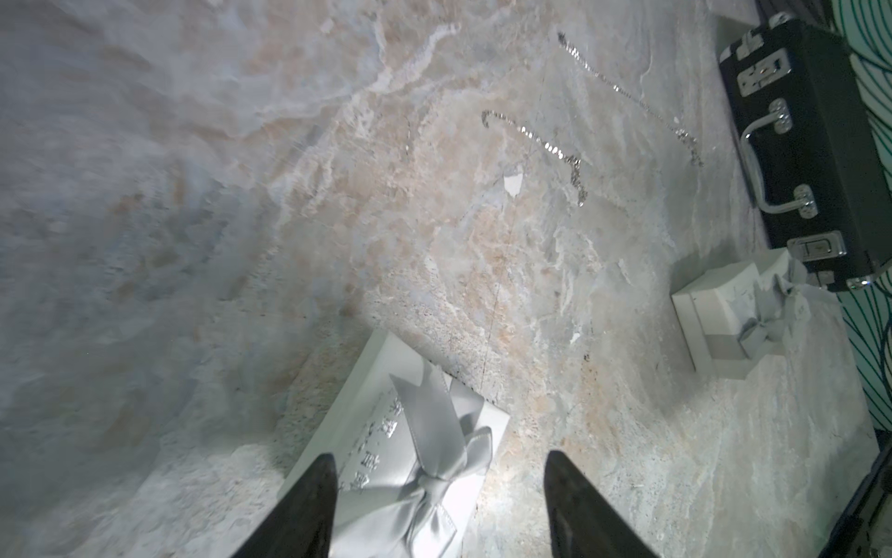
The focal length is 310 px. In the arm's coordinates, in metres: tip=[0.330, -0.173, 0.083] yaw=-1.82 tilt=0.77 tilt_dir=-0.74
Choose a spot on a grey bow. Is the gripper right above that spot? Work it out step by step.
Grey bow: pixel (434, 484)
Going straight down, the gripper lands at: (403, 433)
Gap right in the image ~ 0.013 m
Gap up in the image ~ -0.018 m
Image right, in the arm's axes = (cos(yaw), sin(yaw)) = (cos(-1.82), sin(-1.82)) = (-0.247, -0.969)
Image up, in the arm's axes = (-sin(yaw), cos(yaw)) = (0.969, -0.247)
Move = gap right * image right + gap up * image up = 0.013 * (-0.247, -0.969) + (-0.018) * (0.969, -0.247) = (-0.021, -0.008) m
Target = tip + move = (0.330, -0.173) + (-0.021, -0.008) = (0.309, -0.181) m
Length of the move = sqrt((-0.021)**2 + (-0.008)**2) = 0.022 m
Lined up (within 0.02 m)? 0.022 >= 0.02, so no
